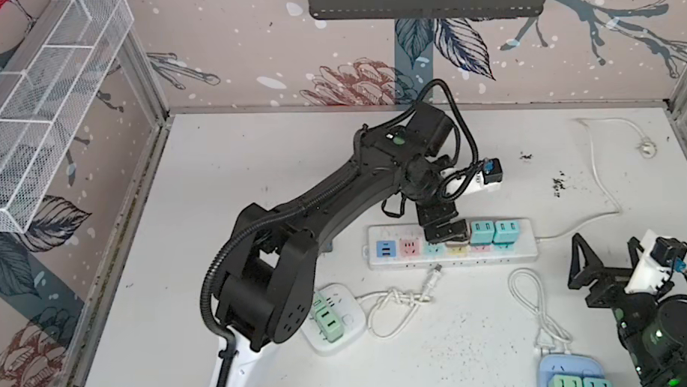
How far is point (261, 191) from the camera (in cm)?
109.8
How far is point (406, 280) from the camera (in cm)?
96.1
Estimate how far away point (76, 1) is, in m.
0.91
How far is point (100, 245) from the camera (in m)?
1.06
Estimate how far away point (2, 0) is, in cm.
80.7
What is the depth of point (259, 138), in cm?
120.0
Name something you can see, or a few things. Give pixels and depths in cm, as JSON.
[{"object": "white wire mesh basket", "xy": [25, 128], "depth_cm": 77.8}, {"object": "white power strip cable", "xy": [588, 193], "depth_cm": 108.3}]
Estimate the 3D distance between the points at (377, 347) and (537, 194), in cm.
43.8
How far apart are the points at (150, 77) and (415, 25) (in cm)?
59.6
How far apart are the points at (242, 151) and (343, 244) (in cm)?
33.4
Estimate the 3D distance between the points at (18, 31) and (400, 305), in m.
0.75
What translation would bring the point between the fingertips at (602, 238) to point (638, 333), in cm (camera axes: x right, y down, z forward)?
0.0, 10.4, -12.0
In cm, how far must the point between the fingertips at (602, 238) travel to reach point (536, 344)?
20.9
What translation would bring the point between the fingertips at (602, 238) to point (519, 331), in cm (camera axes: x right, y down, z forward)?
-10.6, 16.7, 8.3
